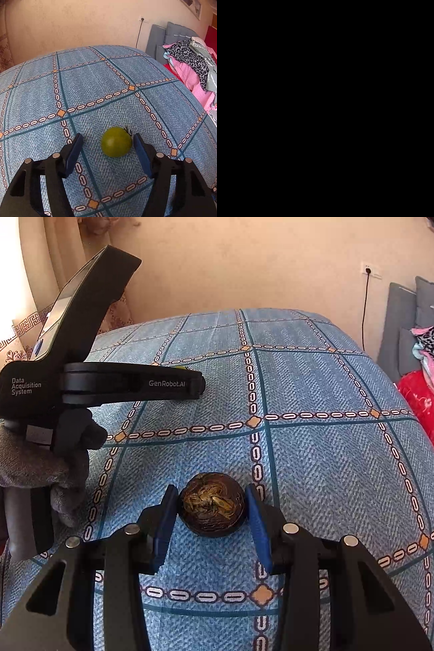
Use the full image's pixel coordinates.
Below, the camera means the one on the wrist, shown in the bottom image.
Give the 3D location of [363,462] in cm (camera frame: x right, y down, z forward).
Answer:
(11.1, 2.1, 12.7)

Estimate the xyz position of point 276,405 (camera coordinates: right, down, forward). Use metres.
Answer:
(0.053, -0.026, 0.179)

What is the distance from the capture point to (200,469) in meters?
0.150

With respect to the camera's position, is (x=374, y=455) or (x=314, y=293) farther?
(x=314, y=293)

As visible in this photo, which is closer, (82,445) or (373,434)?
(82,445)

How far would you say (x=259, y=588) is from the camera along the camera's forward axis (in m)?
0.089

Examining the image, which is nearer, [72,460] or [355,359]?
[72,460]

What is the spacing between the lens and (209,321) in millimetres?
375

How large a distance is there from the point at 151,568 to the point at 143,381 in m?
0.090

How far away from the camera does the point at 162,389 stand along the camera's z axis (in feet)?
0.382

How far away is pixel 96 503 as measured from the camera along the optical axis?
0.459 feet

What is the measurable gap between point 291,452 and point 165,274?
1.246m

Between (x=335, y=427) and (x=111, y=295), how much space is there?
189 mm

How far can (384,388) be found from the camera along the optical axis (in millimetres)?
182

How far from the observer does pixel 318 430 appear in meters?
0.154

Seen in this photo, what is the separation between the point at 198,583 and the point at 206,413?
140mm

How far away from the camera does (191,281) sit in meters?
0.936
